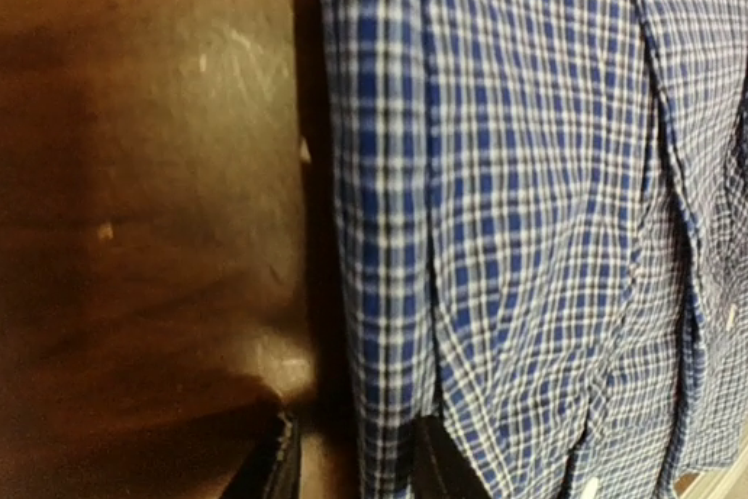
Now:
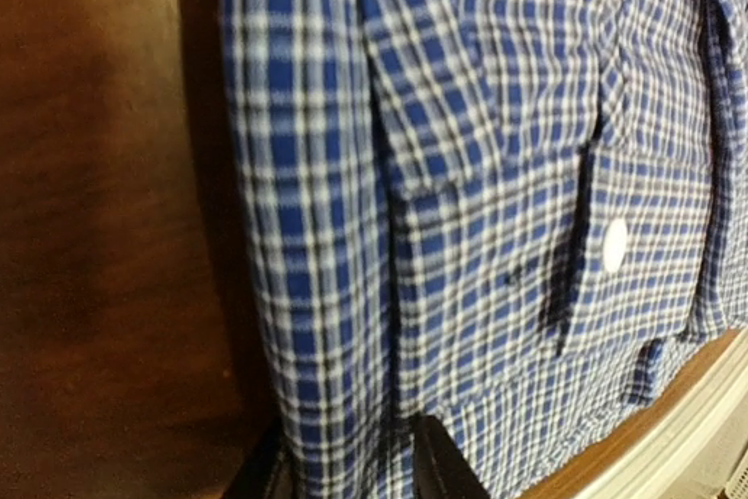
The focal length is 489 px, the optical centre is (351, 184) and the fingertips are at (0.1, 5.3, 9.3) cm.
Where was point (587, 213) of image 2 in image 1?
[569, 488]
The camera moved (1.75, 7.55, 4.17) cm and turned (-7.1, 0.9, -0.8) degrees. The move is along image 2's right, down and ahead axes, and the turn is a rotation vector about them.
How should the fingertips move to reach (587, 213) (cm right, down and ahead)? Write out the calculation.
Match in image 1: (569, 488)
Lens distortion: too large to triangulate
Depth by eye ≈ 9.7 cm
Right of the camera ≈ 5.1 cm
Down from the camera ≈ 0.6 cm
From the fingertips = (right, down, depth) - fingertips = (5.1, 0.6, 9.7) - (0.1, 5.3, 9.3) = (5.0, -4.7, 0.4) cm
Between the fingers? no
